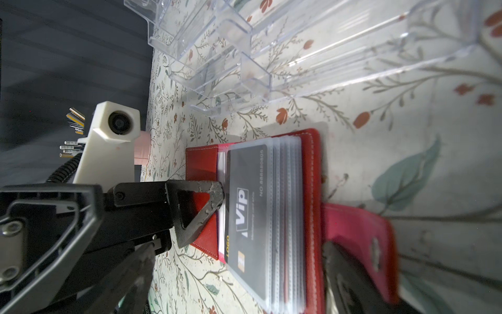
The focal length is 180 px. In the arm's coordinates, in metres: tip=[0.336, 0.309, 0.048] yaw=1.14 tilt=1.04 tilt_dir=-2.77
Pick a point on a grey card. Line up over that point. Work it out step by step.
Grey card: at (248, 232)
Going straight down, the gripper lands at: (257, 251)
Gap right in the image: about -0.008 m
Gap up in the image: about 0.008 m
Image right, in the arm's axes = (cos(yaw), sin(yaw)) = (cos(1.14), sin(1.14)) = (0.418, 0.909)
Image up, in the arm's axes = (-sin(yaw), cos(yaw)) = (-0.909, 0.418)
Move = gap right * image right + gap up * image up = -0.008 * (0.418, 0.909) + 0.008 * (-0.909, 0.418) = (-0.011, -0.004) m
Goal = tip + move = (0.336, 0.309) + (-0.011, -0.004) = (0.325, 0.305) m
Distance to move = sqrt((-0.011)^2 + (-0.004)^2) = 0.012 m
Lined up to begin with (within 0.02 m)? 0.012 < 0.02, so yes
